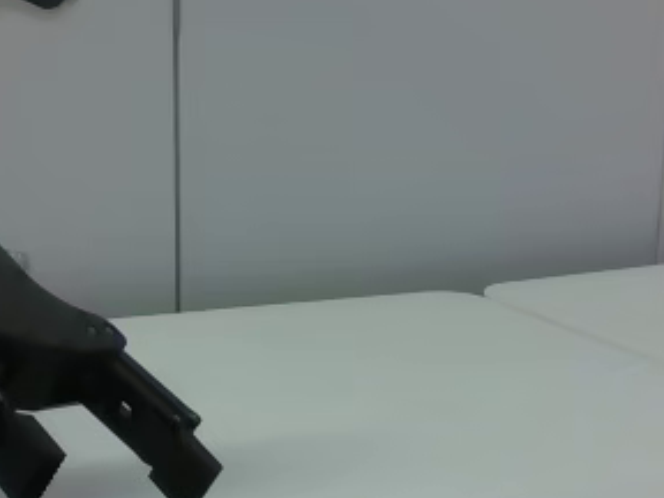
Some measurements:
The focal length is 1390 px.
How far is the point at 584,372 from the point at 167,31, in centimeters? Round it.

About 35 cm

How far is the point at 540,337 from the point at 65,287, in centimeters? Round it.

About 32 cm

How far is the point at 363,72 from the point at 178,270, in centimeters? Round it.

About 19 cm

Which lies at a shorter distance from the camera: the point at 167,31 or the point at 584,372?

The point at 584,372

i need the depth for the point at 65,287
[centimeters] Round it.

About 93 cm

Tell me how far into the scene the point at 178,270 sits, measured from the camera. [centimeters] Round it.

About 96 cm

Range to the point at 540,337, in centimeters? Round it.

About 87 cm

